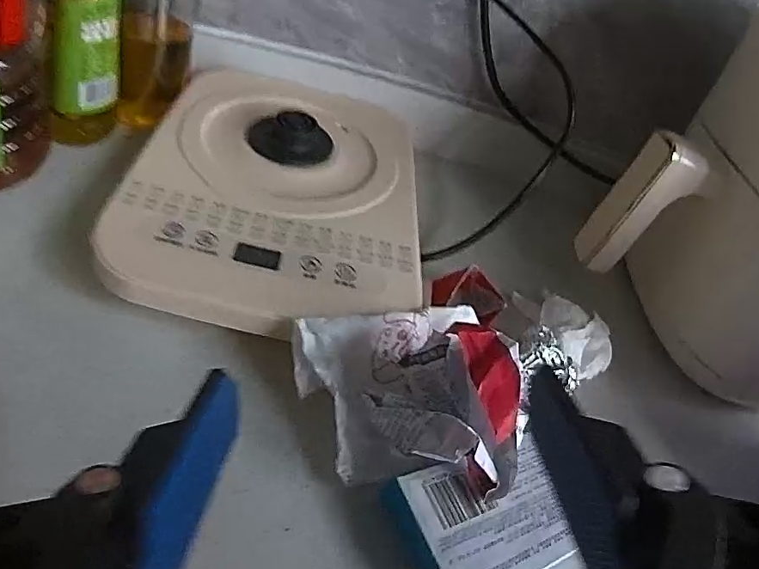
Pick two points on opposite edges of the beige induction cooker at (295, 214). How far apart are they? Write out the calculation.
Actual size ≈ 16.8 cm
Endpoints: (128, 171), (417, 246)
Apparent size = √((417 - 128)² + (246 - 171)²) = 299 px
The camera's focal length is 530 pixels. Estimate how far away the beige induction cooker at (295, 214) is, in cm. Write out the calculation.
Distance = focal length · actual size / apparent size = 530 · 16.8 / 299 = 29.8 cm
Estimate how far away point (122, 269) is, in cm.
22.2
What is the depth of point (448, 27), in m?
0.378
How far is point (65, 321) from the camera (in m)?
0.221
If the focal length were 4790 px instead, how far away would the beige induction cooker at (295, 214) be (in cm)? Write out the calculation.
Distance = focal length · actual size / apparent size = 4790 · 16.8 / 299 = 269.1 cm
